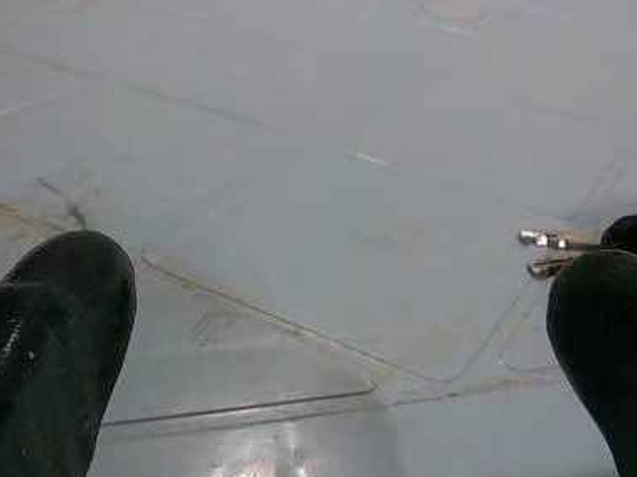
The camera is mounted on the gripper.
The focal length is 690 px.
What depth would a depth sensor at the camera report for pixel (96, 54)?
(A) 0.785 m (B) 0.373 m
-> B
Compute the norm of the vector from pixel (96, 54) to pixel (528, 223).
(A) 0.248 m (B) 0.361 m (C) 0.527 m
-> A
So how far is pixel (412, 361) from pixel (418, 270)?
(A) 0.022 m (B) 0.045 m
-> B
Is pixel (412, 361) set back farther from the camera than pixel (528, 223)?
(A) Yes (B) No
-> B
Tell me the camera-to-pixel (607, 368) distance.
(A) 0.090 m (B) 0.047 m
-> A
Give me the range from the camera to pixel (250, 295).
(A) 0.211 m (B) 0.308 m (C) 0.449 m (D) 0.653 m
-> A
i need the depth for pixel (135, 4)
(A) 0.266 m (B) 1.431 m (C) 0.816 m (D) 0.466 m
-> D
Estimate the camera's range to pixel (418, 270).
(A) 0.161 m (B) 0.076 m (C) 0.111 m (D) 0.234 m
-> D
